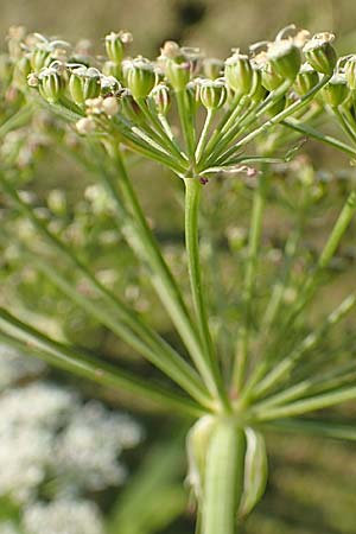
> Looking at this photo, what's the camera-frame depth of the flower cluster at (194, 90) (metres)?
0.120 m
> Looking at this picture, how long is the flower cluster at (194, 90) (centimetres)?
2.8 cm
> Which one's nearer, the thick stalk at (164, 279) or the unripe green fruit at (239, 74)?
The unripe green fruit
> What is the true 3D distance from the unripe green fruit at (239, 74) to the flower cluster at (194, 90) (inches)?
0.2 in
